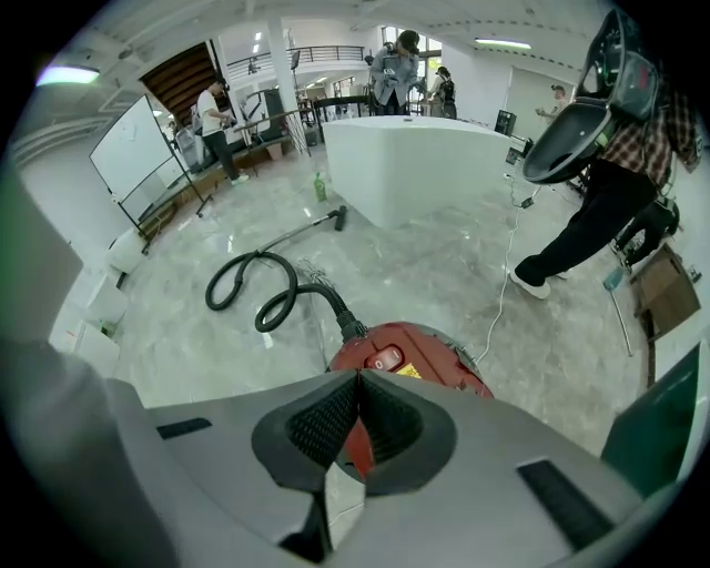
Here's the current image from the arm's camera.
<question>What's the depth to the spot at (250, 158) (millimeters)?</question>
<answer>Close to 2233 mm.</answer>
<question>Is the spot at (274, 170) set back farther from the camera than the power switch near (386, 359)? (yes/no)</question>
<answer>Yes.</answer>
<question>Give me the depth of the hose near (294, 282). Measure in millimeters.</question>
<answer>That's 734 mm.</answer>
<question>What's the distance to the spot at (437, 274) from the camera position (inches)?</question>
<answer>Maybe 31.5 in.</answer>
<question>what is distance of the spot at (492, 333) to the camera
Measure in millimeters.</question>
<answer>615 mm from the camera.</answer>
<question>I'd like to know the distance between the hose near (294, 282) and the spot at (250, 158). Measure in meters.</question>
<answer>Roughly 3.188 m in a straight line.</answer>
